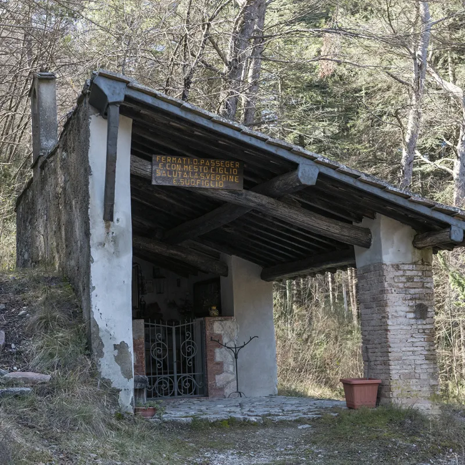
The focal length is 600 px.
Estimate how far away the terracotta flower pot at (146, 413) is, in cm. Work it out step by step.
Endpoints: (134, 412), (156, 412)
Actual span: about 23.9 cm
Span in the image = 156 - 134 = 22 px
Depth = focal length * actual span / span in the image = 600 * 23.9 / 22 = 651.8 cm
